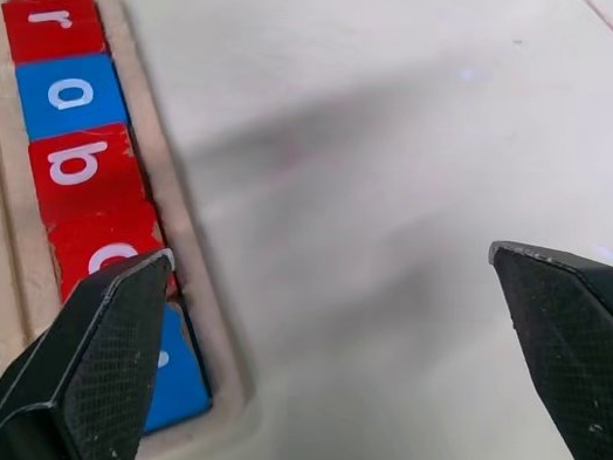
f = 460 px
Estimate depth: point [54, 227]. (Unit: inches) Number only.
5.0
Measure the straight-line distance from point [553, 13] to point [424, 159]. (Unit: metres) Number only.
0.123
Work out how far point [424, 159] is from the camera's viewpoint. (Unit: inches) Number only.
7.2
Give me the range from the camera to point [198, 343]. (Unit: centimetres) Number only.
13.1
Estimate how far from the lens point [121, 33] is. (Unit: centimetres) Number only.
17.0
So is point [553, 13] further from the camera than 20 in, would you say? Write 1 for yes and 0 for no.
0
